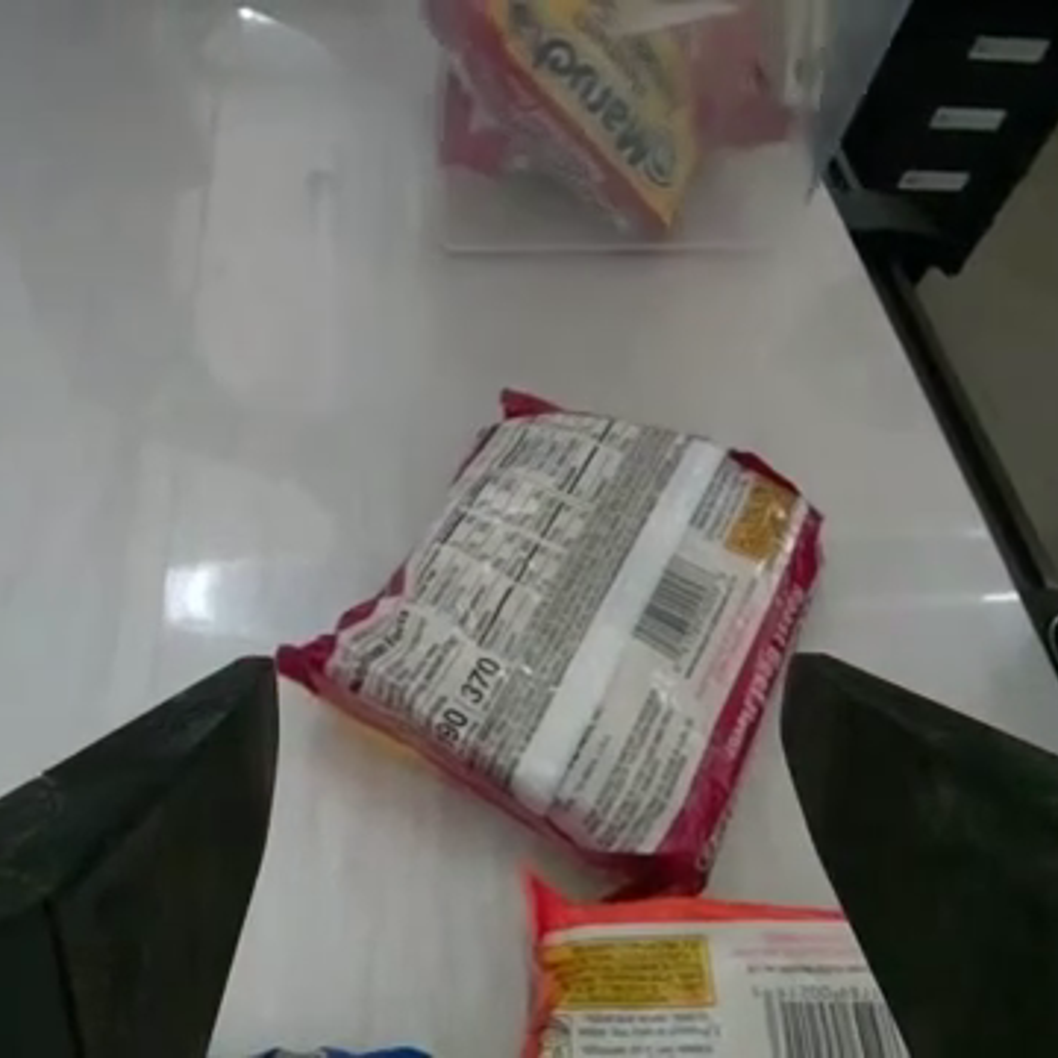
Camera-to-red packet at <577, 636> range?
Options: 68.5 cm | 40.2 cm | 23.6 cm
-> 23.6 cm
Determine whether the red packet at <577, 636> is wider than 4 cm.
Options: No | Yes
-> Yes
